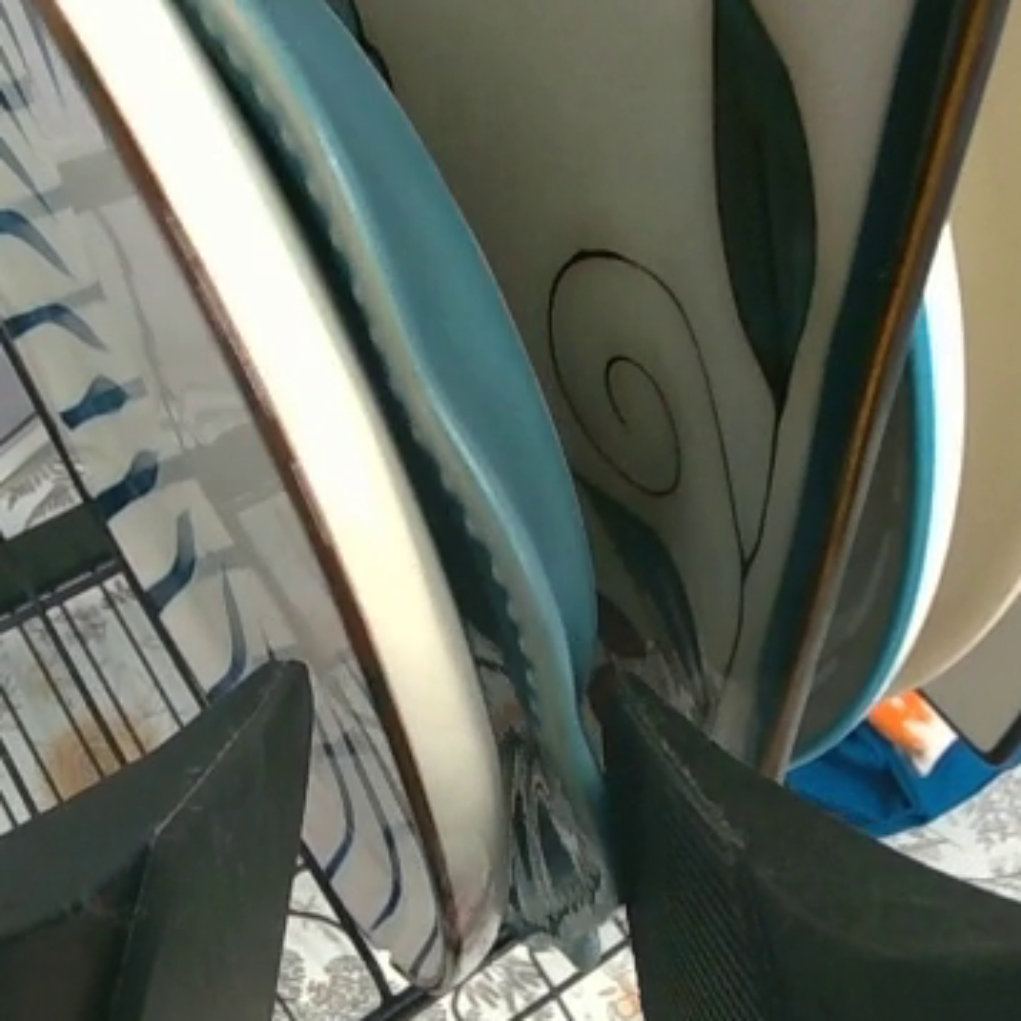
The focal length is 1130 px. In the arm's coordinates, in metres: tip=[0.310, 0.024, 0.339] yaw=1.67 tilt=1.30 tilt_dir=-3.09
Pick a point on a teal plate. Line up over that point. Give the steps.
Teal plate: pixel (433, 333)
Where the gripper would land: (447, 695)
Offset right in the image ≈ -0.009 m
Offset up in the image ≈ 0.018 m
Image right, in the arm's axes = (cos(yaw), sin(yaw)) = (cos(1.67), sin(1.67)) = (-0.099, 0.995)
Image up, in the arm's axes = (-sin(yaw), cos(yaw)) = (-0.995, -0.099)
Move = offset right * image right + offset up * image up = -0.009 * (-0.099, 0.995) + 0.018 * (-0.995, -0.099) = (-0.017, -0.011) m
New position = tip + move = (0.310, 0.024) + (-0.017, -0.011) = (0.293, 0.013) m
Length of the move = sqrt((-0.017)^2 + (-0.011)^2) = 0.02025 m
Lined up before moving (within 0.02 m)? 0.02025 >= 0.02, so no
